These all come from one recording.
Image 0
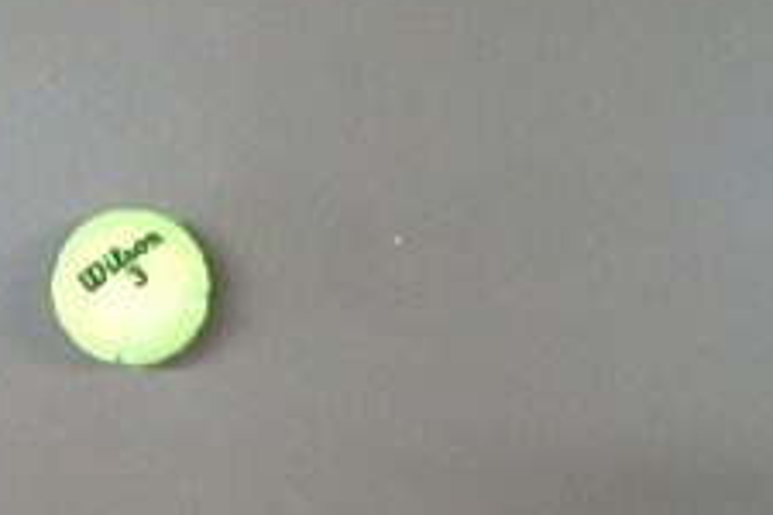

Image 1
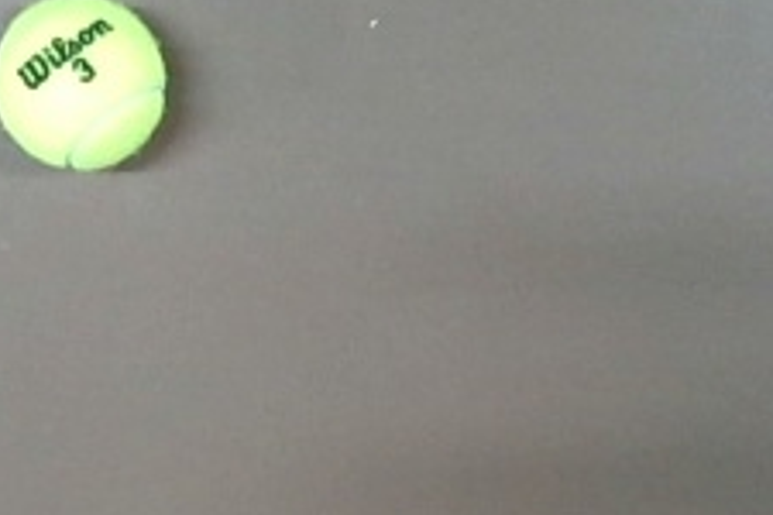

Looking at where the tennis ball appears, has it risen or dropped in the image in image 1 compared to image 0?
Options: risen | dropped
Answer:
risen
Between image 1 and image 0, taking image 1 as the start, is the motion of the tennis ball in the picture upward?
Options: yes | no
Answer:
no
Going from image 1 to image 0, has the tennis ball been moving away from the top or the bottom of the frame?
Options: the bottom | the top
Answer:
the top
